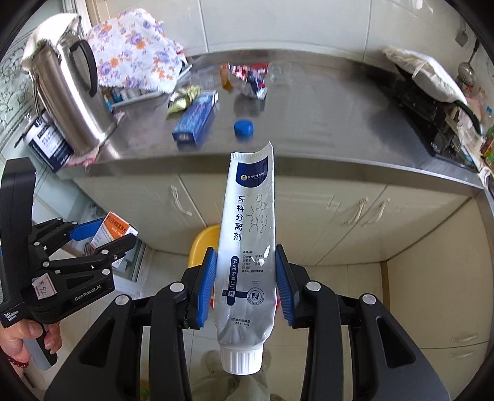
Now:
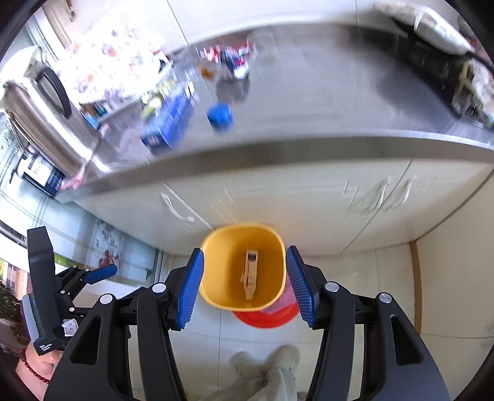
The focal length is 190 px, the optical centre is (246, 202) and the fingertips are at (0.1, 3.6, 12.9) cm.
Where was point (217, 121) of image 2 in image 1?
[241, 133]
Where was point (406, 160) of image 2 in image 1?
[383, 184]
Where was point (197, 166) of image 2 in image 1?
[216, 167]
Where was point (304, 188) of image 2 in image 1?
[297, 197]
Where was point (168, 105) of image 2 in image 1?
[198, 109]
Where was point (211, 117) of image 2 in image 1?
[237, 128]
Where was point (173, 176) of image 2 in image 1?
[190, 171]
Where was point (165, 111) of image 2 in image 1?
[196, 114]
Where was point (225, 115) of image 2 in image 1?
[249, 129]
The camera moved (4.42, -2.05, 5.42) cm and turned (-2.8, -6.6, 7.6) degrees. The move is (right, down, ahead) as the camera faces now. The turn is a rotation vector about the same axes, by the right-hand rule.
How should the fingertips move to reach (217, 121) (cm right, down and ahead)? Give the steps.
Same point in image 1: (241, 133)
Lens distortion: small
With the camera's turn undone = (241, 133) rotated by (2.8, 6.6, -7.6) degrees = (253, 122)
Disparity in x = 253 − 217 = 36 px
Pixels from centre = 253 − 246 = 7 px
Depth = (focal length × move right − pixels from centre × move ahead) / disparity = (190 × 4.42 − 7 × 5.42) / 36 = (839.8 − 37.94) / 36 = 801.86 / 36 = 22.3 cm
Right of the camera ≈ -3.7 cm
Down from the camera ≈ -10.3 cm
Offset = (right, down, depth) − fingertips = (-3.7, -10.3, 22.3) − (0.1, 3.6, 12.9) = (-3.8, -13.9, 9.4) cm
Between the fingers? no
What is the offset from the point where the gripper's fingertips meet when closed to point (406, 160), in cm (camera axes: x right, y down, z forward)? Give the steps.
Same point in image 1: (383, 184)
Lens distortion: too large to triangulate
Depth by eye ≈ 19.9 cm
Right of the camera ≈ 23.6 cm
Down from the camera ≈ -6.2 cm
Offset = (right, down, depth) − fingertips = (23.6, -6.2, 19.9) − (0.1, 3.6, 12.9) = (23.5, -9.8, 7.0) cm
Between the fingers? no
